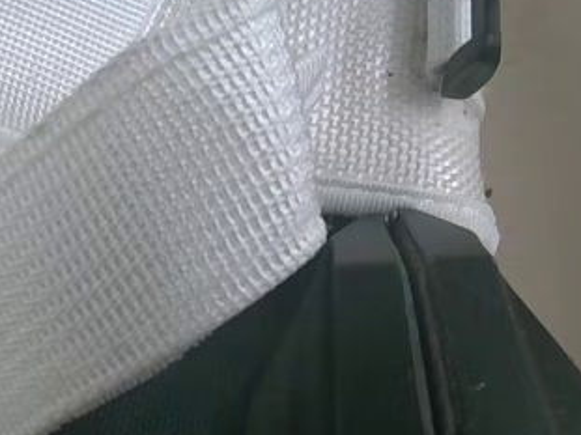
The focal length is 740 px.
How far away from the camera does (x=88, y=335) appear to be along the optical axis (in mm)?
71

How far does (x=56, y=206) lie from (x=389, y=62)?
52mm

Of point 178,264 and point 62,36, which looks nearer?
point 178,264

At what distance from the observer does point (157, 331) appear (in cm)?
6.7

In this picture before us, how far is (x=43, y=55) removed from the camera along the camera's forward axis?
8.9 centimetres

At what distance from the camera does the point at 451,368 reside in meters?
0.061

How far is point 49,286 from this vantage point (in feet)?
0.237

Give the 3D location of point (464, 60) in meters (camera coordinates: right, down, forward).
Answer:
(0.023, -0.020, 0.093)

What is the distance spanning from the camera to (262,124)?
0.070 metres

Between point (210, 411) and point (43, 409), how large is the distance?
0.063ft

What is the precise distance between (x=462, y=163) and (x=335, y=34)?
0.083 feet

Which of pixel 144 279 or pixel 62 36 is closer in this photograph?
pixel 144 279

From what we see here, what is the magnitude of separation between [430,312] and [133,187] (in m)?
0.030

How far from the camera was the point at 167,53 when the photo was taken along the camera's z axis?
0.068 meters

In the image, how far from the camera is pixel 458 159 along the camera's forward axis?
0.332 feet

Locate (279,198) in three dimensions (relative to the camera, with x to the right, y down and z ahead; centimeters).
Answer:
(-0.1, -0.2, 6.8)

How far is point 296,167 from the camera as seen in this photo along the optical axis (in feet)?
0.234

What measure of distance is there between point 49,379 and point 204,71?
0.033 metres

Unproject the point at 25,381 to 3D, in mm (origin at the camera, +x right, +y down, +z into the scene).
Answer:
(-26, 16, 73)

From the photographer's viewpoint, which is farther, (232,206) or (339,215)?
(339,215)
